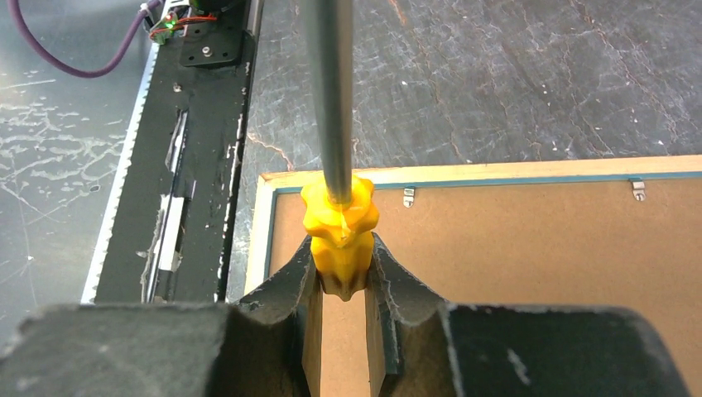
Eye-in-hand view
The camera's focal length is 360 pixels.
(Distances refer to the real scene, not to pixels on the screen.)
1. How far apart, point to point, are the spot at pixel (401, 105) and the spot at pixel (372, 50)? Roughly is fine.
8 centimetres
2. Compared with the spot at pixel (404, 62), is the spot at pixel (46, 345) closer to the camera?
yep
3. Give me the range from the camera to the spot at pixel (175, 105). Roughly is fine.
38 centimetres
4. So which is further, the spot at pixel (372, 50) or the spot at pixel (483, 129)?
the spot at pixel (372, 50)
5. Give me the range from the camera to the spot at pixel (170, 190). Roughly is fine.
34 centimetres
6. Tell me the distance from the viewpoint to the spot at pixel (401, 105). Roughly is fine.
35 centimetres
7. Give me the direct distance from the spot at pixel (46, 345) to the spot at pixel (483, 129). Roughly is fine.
34 centimetres
